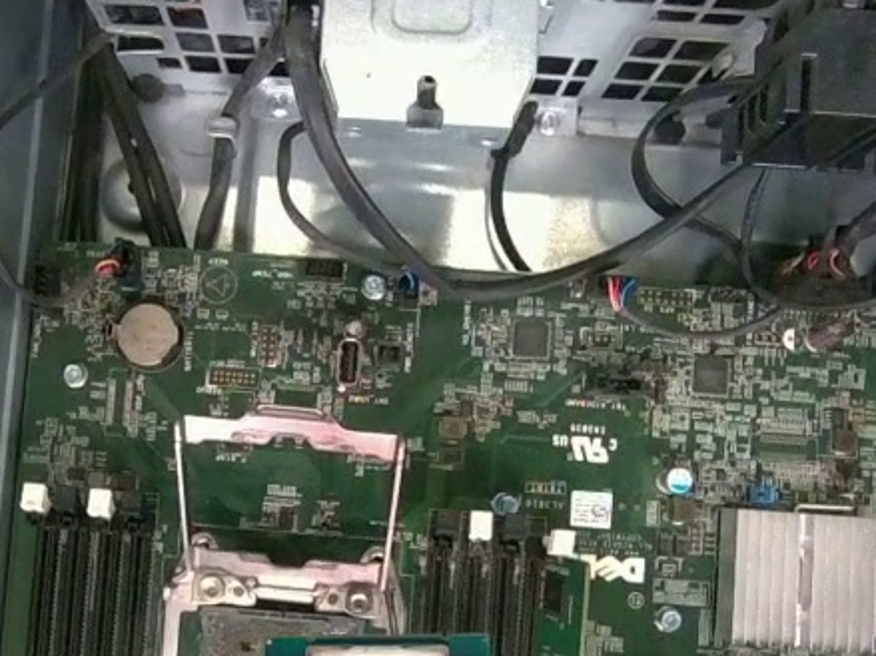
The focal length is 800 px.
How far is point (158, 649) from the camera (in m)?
0.251
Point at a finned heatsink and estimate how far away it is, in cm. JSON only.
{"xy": [795, 579], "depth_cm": 23.7}
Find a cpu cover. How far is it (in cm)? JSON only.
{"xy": [294, 427], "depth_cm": 24.8}
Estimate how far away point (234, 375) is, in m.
0.256
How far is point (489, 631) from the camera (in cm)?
24.5
